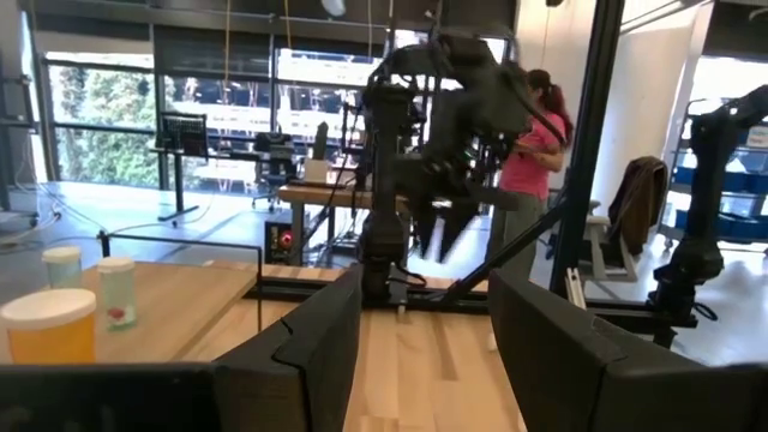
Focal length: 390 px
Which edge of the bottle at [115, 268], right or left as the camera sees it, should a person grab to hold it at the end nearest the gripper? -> right
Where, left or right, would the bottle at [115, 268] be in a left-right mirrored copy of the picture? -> right
